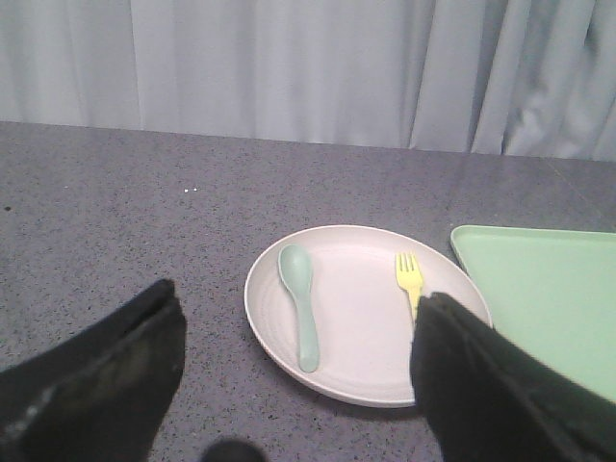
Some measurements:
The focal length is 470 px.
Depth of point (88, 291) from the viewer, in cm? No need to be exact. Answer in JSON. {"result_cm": 45}
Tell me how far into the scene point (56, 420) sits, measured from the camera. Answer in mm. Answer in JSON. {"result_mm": 65}
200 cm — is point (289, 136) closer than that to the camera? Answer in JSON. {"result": true}
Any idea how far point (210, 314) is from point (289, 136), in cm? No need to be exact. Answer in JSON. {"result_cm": 42}
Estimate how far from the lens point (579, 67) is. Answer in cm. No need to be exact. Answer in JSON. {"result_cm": 75}
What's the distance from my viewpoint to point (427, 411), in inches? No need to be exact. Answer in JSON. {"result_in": 4}
